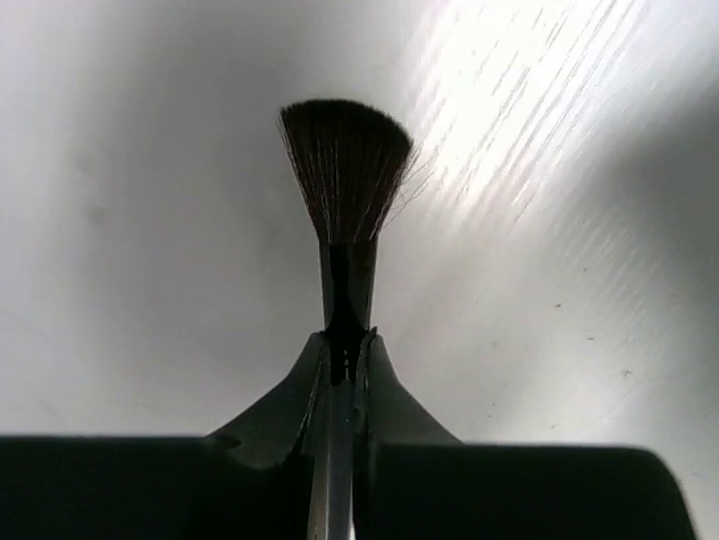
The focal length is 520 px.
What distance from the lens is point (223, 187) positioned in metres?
0.150

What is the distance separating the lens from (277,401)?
95 mm

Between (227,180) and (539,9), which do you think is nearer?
(539,9)

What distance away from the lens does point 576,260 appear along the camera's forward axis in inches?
6.14

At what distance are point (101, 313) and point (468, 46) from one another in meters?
0.137

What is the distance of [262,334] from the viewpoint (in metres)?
0.170

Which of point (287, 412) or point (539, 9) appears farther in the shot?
point (539, 9)

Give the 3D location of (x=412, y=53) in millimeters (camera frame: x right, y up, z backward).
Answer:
(14, 55, -134)

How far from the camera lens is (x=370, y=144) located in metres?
0.128

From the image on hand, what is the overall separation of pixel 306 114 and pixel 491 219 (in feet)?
0.199

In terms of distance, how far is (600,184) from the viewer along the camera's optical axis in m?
0.146

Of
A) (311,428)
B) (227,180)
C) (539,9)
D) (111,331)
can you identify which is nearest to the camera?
(311,428)

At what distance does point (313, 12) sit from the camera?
0.431ft

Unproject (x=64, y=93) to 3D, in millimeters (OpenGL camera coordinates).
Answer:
(-79, 47, -141)

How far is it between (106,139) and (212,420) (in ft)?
0.328

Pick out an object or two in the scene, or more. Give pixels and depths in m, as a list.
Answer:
- thin black brush (346, 162): 0.128 m

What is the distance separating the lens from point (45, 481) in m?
0.032

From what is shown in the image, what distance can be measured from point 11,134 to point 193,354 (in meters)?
0.083
